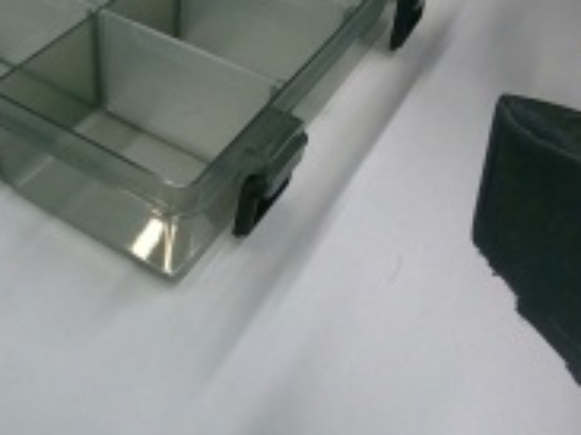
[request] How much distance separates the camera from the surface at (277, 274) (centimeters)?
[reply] 20.3 centimeters or so.
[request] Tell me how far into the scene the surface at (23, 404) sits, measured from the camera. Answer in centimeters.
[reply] Its depth is about 16.3 centimeters.
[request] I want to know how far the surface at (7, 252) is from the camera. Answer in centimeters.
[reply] About 19.0 centimeters.
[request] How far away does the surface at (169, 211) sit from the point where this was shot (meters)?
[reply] Maybe 0.162 meters.
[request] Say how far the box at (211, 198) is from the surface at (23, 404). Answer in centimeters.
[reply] About 6.8 centimeters.
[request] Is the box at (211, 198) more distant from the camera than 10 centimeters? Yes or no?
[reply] yes
